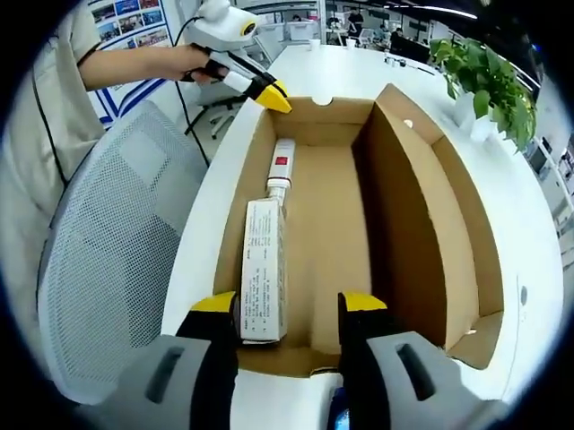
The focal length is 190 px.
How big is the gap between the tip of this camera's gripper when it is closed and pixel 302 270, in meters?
0.063

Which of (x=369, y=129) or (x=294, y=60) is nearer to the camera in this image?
(x=369, y=129)

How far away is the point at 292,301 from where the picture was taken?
0.572 feet

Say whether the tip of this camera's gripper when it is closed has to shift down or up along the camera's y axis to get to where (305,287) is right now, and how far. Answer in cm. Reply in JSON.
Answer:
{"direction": "down", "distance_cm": 2.2}

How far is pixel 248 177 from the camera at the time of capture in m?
0.177

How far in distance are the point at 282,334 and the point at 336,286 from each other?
0.258 feet

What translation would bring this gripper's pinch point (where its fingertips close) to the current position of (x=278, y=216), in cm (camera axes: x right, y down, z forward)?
(-2.0, -5.1, 3.6)

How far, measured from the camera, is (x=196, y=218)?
9.54 inches

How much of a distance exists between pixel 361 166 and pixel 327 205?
0.291 ft

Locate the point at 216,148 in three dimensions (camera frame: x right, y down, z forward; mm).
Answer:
(-633, -562, 1526)

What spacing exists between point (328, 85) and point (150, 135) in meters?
0.472

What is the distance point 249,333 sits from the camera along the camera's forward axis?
0.358 ft

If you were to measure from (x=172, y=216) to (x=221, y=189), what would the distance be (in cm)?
9.0

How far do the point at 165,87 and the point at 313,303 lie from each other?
205.0 cm

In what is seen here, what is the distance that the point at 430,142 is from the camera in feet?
0.811

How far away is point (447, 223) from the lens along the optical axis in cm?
12.9

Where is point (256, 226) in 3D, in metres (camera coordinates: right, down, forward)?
(-0.026, 0.012, 0.154)

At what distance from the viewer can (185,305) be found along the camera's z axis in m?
0.179

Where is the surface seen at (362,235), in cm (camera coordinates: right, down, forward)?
(8.6, 2.7, 20.4)

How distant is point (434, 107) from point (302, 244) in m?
0.589

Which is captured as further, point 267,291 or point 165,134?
point 165,134

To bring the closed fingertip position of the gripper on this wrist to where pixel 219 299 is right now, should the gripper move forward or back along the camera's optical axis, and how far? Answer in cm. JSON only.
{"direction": "back", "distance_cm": 3.3}

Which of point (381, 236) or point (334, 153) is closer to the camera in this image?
point (381, 236)

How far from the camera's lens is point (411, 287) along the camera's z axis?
0.410 feet

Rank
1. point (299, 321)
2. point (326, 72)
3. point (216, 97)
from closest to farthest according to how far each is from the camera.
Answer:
point (299, 321) → point (326, 72) → point (216, 97)

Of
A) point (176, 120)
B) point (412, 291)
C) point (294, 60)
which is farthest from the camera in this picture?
point (176, 120)

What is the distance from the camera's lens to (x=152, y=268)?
0.209 metres
